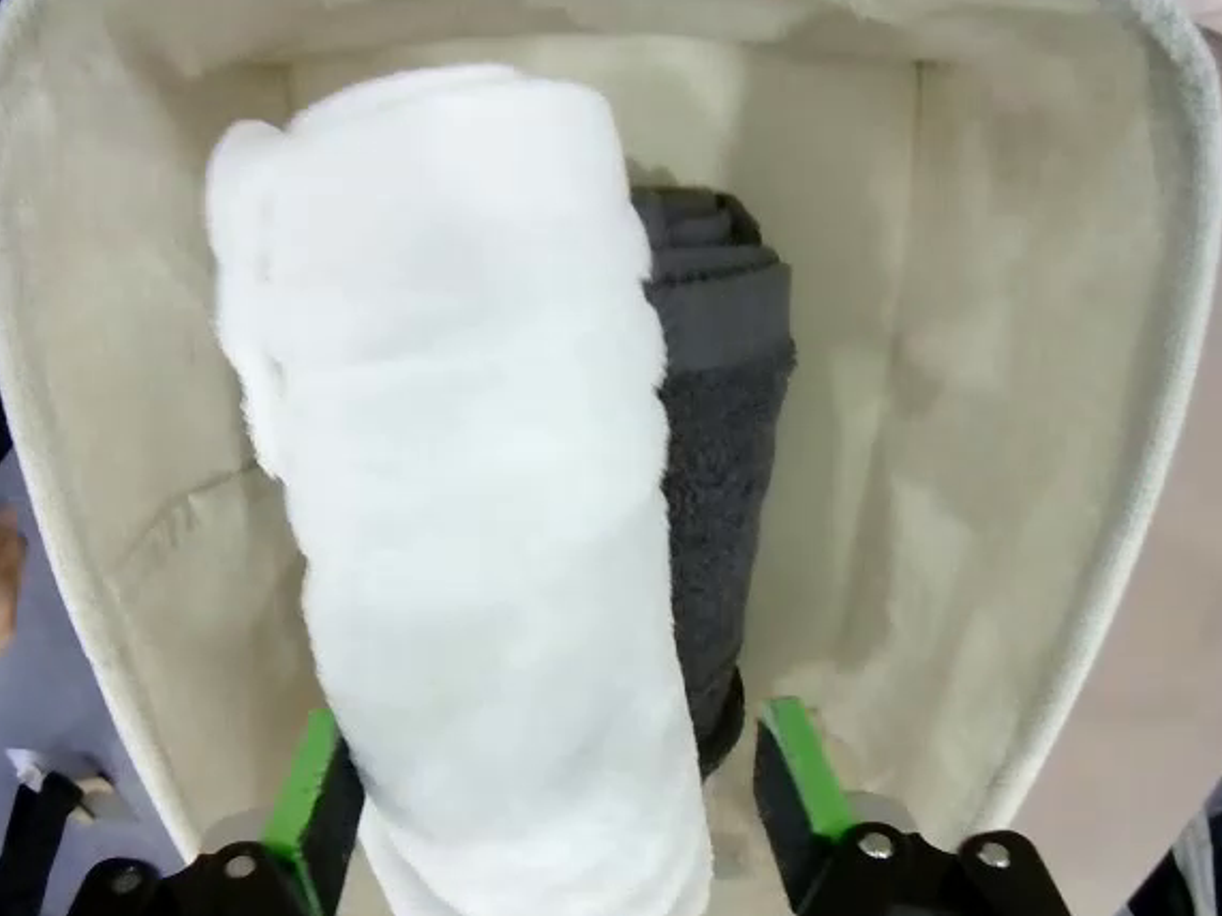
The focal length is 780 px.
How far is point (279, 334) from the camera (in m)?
0.106
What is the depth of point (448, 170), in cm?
9.5
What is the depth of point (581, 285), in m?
0.108
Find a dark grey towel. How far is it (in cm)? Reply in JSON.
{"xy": [722, 287], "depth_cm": 17.1}
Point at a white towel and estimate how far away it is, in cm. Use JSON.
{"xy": [441, 337], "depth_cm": 10.1}
